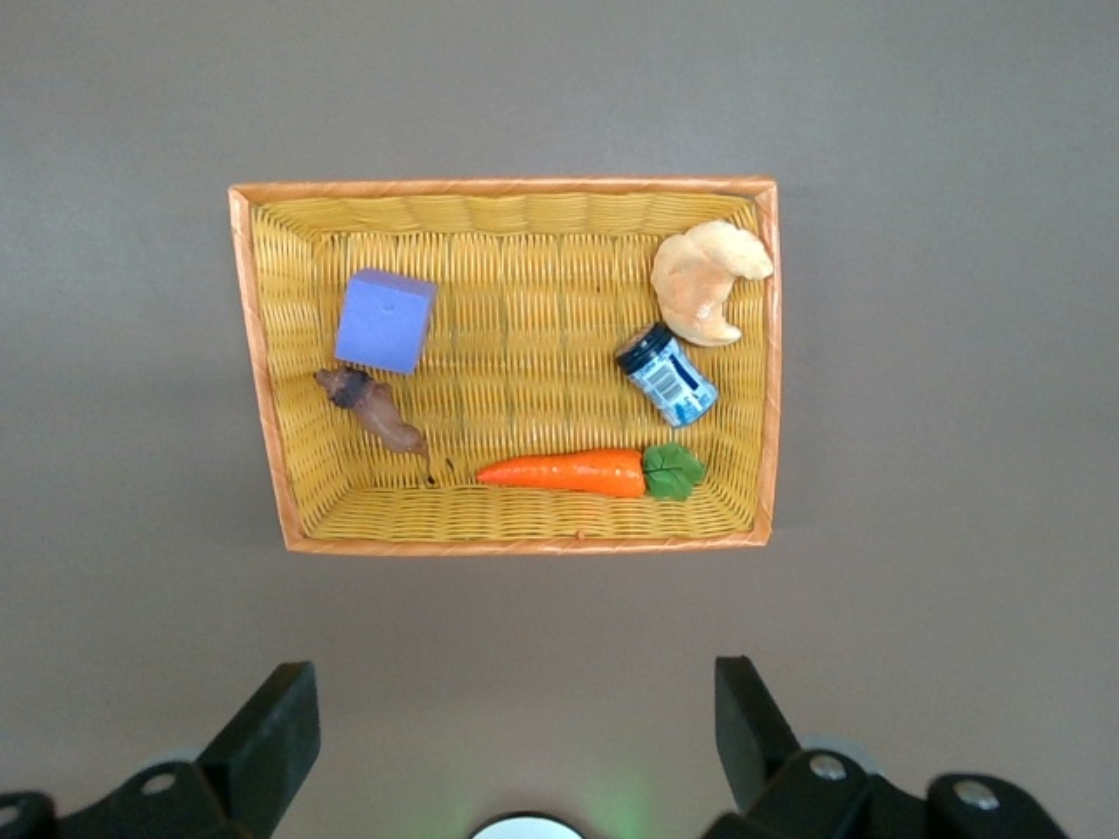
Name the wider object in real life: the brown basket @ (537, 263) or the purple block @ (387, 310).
the brown basket
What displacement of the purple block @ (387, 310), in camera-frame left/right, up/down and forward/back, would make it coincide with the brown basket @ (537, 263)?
right by 107 mm, up by 48 mm, forward by 59 mm
